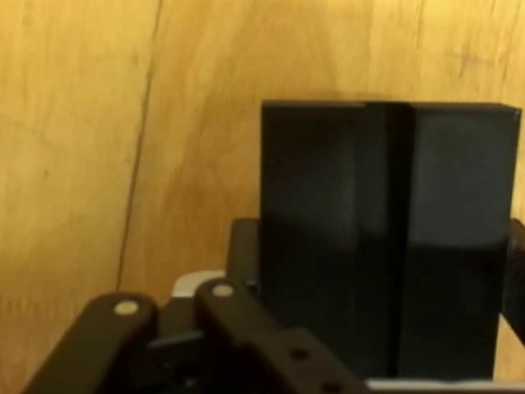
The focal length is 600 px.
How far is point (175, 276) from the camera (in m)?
0.209
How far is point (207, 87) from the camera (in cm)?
21.1
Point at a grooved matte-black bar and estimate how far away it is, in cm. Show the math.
Position in the image: (464, 142)
Edges: (407, 238), (506, 244)
Size in the image = sqrt((506 - 407)**2 + (244 - 238)**2) = 99 px
True size ~ 2.6 cm
Depth = focal length * true size / size in the image = 600 * 2.6 / 99 = 15.8 cm
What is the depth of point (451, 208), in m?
0.146
